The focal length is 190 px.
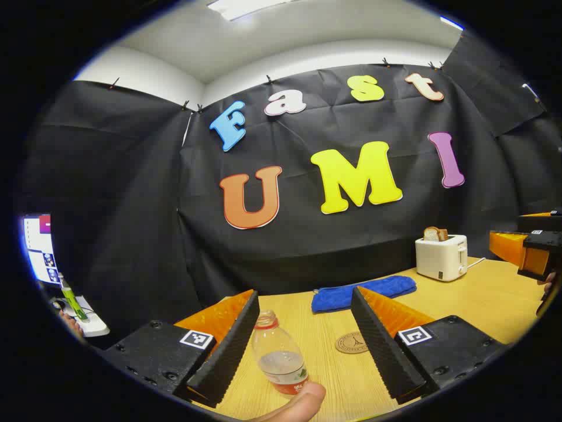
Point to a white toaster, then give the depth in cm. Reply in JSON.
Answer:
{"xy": [441, 257], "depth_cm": 41.2}

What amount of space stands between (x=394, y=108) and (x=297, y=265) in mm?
961

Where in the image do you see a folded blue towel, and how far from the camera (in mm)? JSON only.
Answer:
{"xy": [338, 298], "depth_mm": 511}

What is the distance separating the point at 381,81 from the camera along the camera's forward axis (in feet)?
2.298

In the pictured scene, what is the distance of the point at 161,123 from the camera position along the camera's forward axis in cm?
79.5

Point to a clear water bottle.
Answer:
(280, 358)

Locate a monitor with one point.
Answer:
(41, 249)

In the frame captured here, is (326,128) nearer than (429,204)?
No

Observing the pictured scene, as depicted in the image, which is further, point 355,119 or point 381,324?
point 355,119

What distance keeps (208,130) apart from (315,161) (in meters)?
0.664

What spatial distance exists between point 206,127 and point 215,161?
29.1 centimetres

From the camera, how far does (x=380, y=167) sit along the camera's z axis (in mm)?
665

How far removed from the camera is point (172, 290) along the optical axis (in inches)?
26.35

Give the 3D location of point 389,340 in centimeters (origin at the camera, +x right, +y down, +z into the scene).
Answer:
(5.0, 7.3, 5.9)

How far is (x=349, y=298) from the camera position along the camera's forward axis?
1.602ft

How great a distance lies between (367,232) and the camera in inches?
25.74

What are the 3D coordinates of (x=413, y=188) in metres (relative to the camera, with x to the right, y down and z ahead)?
(0.540, -0.111, 0.625)

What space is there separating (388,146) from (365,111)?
0.242m

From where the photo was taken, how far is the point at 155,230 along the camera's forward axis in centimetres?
69.9

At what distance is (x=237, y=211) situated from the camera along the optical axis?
0.803 meters

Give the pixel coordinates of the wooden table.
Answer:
[477,299]

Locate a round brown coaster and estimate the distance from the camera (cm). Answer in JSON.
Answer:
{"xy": [351, 343], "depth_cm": 28.0}

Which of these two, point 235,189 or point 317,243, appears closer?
point 317,243
